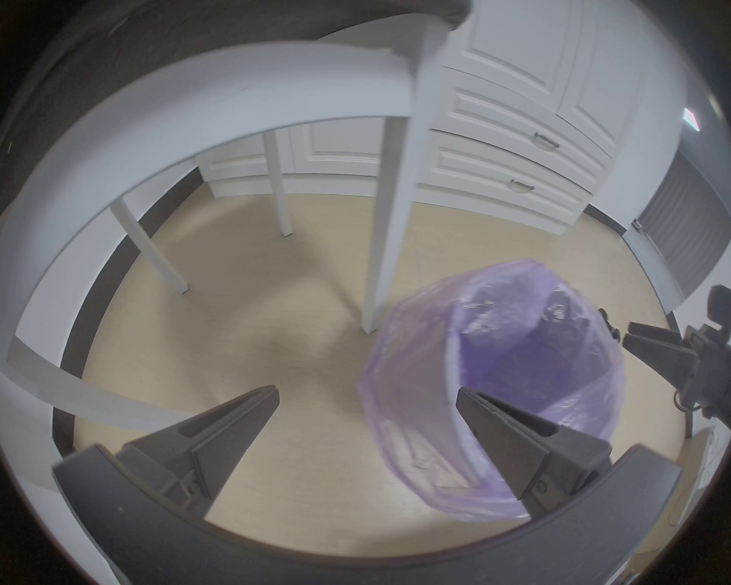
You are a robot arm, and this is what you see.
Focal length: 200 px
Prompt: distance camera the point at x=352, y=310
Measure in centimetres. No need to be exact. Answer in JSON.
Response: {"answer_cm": 41}

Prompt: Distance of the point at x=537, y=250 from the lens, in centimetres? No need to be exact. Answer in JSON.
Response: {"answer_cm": 59}

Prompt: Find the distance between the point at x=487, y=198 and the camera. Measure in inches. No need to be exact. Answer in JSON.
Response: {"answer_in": 24}

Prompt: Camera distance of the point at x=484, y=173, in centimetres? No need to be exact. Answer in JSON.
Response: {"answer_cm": 53}

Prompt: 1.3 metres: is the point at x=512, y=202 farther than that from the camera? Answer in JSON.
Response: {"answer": false}

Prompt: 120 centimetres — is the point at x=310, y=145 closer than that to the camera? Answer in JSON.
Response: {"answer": true}

